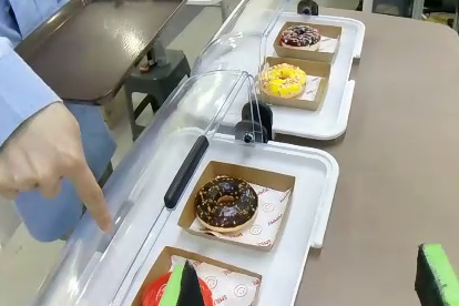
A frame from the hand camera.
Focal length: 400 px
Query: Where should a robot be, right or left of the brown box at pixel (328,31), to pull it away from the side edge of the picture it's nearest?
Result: Left.
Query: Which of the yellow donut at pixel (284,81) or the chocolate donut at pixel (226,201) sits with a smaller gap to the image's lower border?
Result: The chocolate donut.
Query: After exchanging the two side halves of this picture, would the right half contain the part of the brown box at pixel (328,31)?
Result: No.
